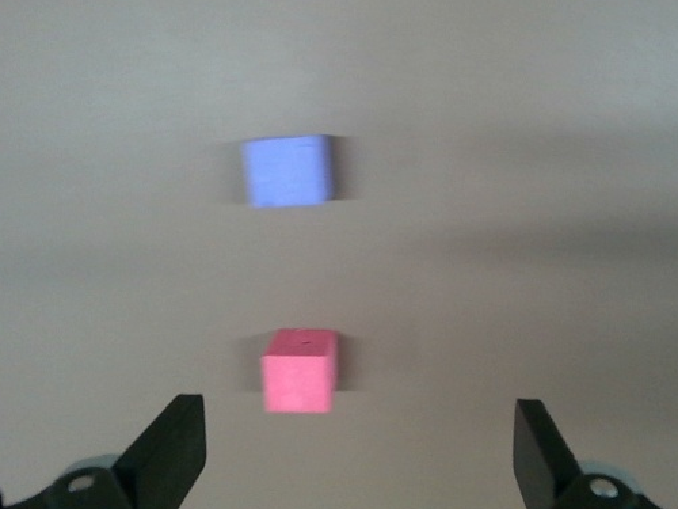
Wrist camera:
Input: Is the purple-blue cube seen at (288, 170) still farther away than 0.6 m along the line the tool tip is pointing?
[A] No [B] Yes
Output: [A]
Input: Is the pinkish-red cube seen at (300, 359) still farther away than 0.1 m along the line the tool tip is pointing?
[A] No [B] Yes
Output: [B]
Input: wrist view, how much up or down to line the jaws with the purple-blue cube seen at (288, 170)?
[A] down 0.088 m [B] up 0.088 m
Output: [B]
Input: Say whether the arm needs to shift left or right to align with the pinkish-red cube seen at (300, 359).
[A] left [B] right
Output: [A]
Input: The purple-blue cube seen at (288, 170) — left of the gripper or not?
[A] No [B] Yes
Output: [B]
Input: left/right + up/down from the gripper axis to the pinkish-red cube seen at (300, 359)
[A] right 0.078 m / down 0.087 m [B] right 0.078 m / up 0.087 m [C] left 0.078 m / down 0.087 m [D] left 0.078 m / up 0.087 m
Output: [C]
